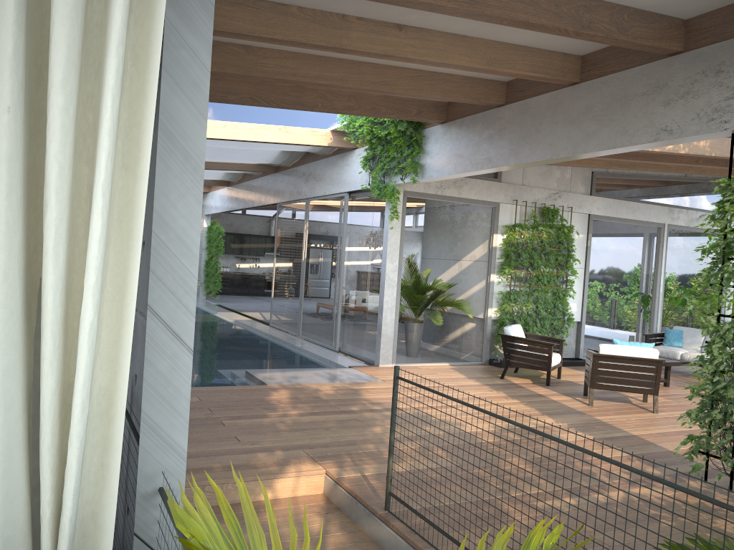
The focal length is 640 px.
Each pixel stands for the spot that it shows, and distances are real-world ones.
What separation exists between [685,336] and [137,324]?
10648 mm

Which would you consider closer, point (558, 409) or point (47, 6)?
point (47, 6)

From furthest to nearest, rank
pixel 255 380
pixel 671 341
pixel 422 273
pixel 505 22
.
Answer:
pixel 671 341, pixel 422 273, pixel 255 380, pixel 505 22

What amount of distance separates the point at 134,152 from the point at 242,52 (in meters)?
4.46

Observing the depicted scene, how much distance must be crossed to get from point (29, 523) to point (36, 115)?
3.47 ft

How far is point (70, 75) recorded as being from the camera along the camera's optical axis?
5.06 feet

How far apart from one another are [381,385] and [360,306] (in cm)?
248

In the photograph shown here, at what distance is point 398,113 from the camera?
7881 millimetres

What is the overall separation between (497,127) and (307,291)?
6.03m

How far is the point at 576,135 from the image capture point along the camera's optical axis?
611cm

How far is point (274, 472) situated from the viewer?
179 inches

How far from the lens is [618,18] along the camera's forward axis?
4.80 m

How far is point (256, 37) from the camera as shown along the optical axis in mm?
4750

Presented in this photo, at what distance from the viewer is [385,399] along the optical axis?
7.23 m

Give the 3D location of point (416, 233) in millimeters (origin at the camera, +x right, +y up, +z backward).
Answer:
(760, 629, -9700)

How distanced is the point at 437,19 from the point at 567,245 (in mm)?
6567

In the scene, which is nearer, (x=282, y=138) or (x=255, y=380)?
(x=255, y=380)

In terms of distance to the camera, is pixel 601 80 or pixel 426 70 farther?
pixel 426 70

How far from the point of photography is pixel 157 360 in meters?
1.84

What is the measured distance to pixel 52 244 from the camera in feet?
5.11

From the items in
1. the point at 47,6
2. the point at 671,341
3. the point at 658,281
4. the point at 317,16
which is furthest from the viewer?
the point at 658,281

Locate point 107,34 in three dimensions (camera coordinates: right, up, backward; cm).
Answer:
(-66, 61, -161)

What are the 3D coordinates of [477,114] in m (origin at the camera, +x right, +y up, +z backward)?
(1.31, 1.91, -7.58)
